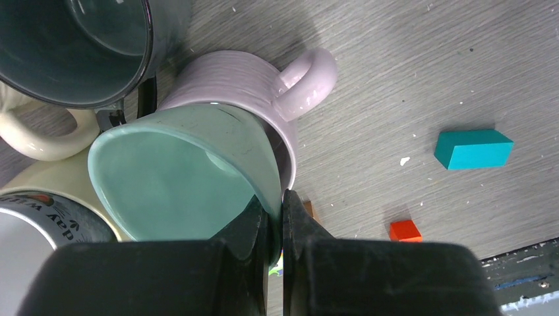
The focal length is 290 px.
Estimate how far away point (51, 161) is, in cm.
19.0
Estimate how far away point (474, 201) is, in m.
0.299
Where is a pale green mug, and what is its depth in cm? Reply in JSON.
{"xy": [181, 164], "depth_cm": 15.7}
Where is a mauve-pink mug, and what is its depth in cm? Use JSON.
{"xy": [229, 78], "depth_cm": 16.3}
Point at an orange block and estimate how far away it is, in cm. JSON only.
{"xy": [404, 233], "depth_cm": 29.7}
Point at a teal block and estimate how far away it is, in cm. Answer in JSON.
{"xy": [470, 149], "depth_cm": 23.4}
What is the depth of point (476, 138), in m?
0.240
